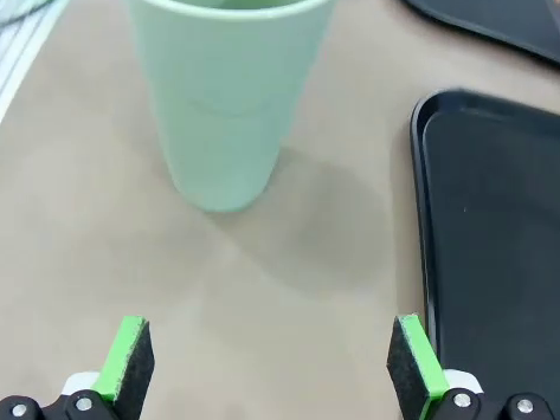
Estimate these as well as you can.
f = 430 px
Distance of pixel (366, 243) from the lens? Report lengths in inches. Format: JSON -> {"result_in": 10.6}
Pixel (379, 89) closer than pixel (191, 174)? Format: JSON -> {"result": false}
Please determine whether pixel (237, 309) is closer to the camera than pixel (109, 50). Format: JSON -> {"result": true}
